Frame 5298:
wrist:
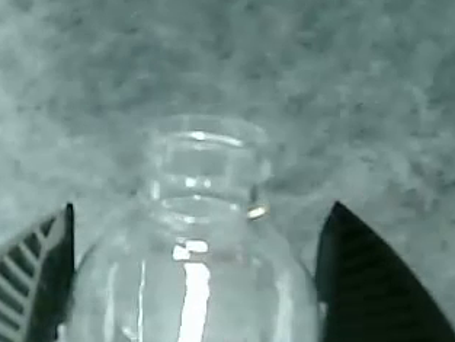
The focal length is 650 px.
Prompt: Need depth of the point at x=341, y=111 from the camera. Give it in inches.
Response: around 5.9 inches

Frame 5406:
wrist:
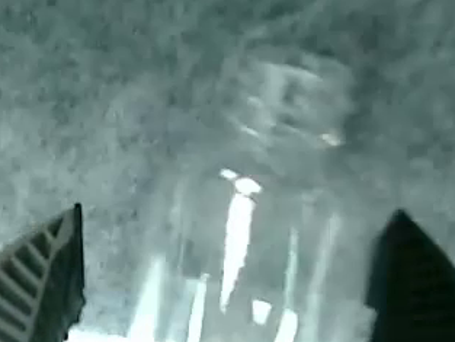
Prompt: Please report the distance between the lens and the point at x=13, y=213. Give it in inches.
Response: around 6.3 inches

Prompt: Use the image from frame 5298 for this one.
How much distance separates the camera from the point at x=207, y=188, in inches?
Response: around 5.9 inches

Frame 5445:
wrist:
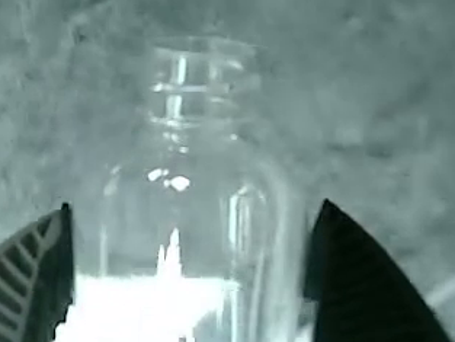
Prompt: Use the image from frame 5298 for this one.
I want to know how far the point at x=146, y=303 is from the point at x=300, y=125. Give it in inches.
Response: around 2.2 inches

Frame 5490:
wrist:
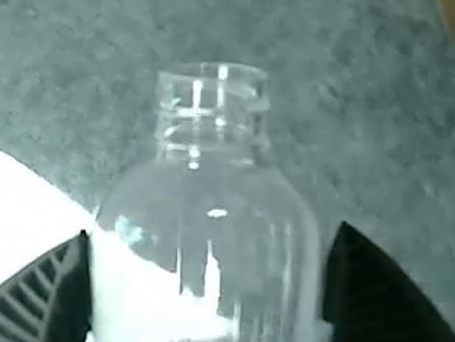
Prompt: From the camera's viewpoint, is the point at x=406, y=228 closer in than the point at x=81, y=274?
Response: no

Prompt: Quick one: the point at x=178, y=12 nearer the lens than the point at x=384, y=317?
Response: no

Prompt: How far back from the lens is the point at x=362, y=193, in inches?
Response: around 11.1 inches

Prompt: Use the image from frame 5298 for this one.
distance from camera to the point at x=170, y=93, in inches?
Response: around 6.0 inches

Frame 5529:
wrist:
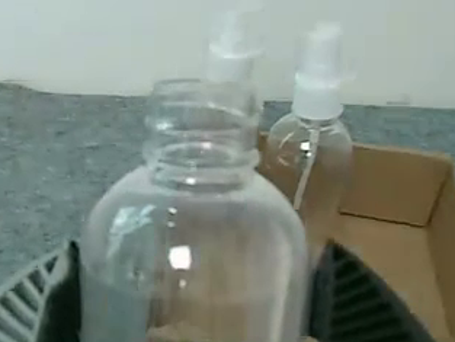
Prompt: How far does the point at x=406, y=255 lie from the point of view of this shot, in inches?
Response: around 16.1 inches

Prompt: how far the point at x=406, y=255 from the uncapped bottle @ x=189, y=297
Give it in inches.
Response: around 12.5 inches

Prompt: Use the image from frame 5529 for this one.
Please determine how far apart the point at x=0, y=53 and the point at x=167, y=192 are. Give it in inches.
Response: around 17.2 inches

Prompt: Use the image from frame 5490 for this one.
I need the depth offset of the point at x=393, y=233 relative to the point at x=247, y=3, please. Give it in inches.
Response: around -1.8 inches

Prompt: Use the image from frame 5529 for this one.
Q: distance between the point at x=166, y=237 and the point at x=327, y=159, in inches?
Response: around 9.5 inches

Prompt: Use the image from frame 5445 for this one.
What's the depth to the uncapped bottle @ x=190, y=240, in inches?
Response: around 7.7 inches

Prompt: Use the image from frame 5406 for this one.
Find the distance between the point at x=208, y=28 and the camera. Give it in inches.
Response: around 5.4 inches

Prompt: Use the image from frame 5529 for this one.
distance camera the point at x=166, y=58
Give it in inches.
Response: around 20.9 inches

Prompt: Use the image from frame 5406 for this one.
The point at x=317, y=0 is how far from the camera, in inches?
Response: around 5.3 inches

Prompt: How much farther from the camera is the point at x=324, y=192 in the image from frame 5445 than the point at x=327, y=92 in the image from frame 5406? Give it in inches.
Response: 2.0 inches

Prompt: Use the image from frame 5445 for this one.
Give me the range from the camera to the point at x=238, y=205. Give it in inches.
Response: around 7.5 inches

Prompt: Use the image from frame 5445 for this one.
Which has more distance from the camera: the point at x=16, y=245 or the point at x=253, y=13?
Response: the point at x=253, y=13

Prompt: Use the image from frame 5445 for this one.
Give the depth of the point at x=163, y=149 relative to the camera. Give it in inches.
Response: around 7.3 inches

